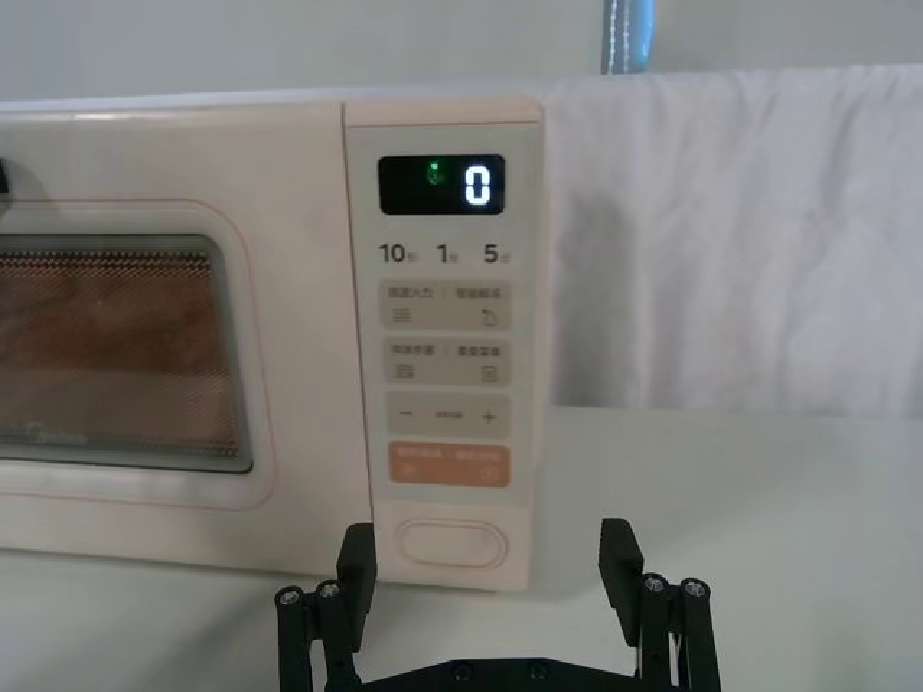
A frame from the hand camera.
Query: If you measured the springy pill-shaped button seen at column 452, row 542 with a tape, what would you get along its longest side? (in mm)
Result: 57 millimetres
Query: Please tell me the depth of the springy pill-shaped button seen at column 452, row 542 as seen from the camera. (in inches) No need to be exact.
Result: 12 inches
